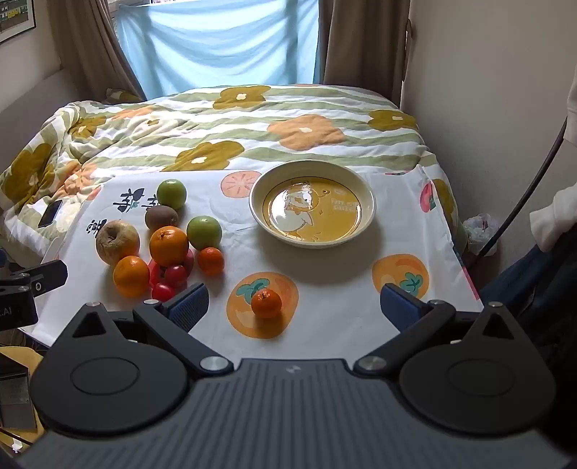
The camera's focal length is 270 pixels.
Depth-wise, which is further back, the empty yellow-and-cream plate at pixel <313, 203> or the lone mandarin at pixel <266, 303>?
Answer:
The empty yellow-and-cream plate
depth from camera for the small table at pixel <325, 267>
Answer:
37.4 centimetres
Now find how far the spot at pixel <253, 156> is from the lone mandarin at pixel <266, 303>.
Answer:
64.9 centimetres
